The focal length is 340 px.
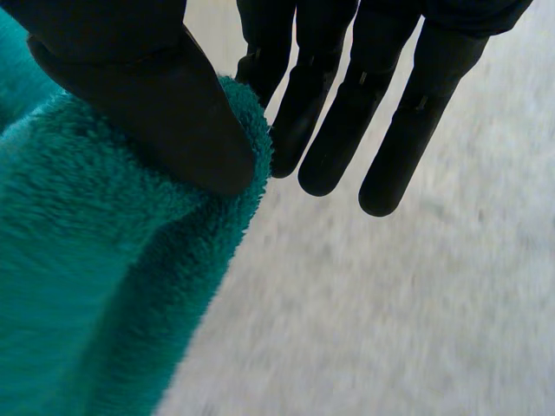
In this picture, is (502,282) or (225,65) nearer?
(502,282)

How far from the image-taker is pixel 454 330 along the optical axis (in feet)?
1.690

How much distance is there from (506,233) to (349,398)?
355 mm

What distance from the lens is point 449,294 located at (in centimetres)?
52.9

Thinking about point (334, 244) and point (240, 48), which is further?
point (240, 48)

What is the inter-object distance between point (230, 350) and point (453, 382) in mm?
344

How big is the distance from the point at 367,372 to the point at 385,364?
0.030 meters

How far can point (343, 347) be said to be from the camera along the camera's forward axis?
0.537 m

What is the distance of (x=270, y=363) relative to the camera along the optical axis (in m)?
0.551

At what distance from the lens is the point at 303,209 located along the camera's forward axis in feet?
1.987

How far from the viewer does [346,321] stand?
546mm

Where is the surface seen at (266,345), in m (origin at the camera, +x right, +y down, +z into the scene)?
(-0.013, 0.230, 0.559)

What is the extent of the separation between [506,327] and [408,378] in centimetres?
16.4

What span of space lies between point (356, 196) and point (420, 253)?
13.9cm

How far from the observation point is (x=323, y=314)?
1.822 feet

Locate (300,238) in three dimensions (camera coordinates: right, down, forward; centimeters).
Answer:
(4.5, 5.8, 59.4)

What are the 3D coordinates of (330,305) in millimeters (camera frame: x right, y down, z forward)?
(92, 164, 557)

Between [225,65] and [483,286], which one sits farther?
[225,65]

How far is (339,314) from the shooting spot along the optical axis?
55.1cm

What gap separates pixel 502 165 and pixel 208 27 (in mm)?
646

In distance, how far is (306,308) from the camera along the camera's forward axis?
0.563 meters
